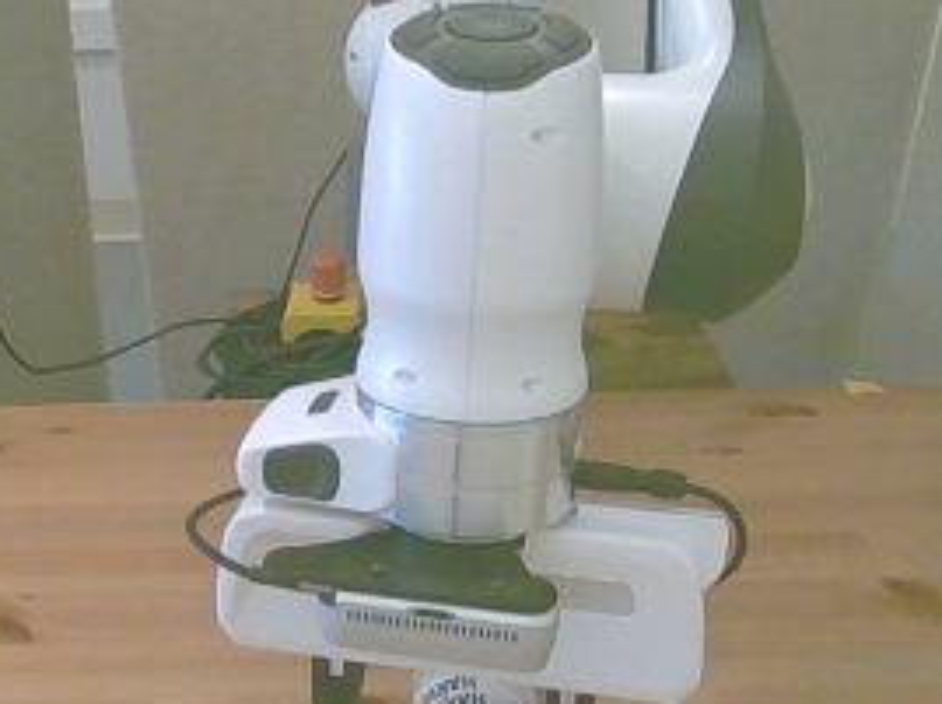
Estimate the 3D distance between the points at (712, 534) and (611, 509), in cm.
3.9
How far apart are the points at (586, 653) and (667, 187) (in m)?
0.183
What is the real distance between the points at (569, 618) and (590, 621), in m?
0.008
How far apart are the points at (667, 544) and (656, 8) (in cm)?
25.4
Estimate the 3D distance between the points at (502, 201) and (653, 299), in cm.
12.8
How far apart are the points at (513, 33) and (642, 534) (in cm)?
18.8
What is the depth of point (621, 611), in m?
0.534
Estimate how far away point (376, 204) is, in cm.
47.9
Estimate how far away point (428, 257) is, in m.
0.467
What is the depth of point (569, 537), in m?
0.526
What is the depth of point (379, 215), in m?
0.478
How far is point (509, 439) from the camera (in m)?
0.492
